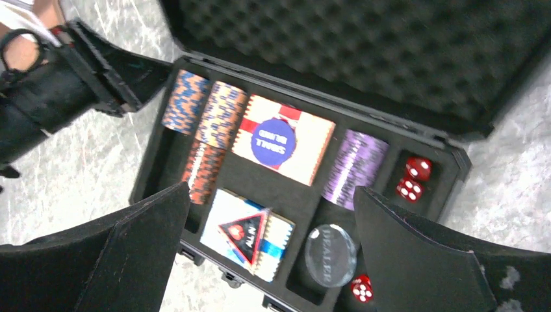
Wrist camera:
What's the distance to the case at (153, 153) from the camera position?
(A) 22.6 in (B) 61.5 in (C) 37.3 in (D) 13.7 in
D
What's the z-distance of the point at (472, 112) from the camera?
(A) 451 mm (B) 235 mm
B
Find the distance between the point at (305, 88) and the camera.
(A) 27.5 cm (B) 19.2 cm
A
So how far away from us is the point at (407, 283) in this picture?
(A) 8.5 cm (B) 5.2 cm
A
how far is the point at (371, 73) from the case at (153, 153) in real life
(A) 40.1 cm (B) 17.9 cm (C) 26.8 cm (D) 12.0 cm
C
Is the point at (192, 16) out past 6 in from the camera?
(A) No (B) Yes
B
